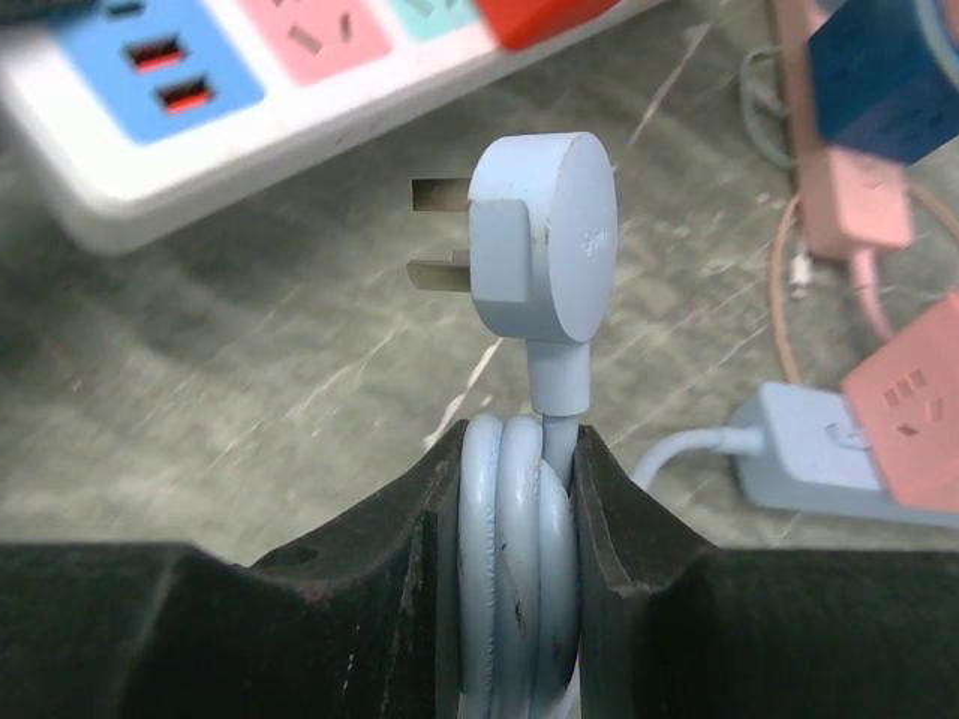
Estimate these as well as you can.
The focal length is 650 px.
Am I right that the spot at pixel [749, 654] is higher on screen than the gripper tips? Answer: no
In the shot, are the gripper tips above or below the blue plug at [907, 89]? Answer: below
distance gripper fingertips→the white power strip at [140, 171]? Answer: 9.9 centimeters
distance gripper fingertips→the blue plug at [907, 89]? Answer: 22.2 centimeters
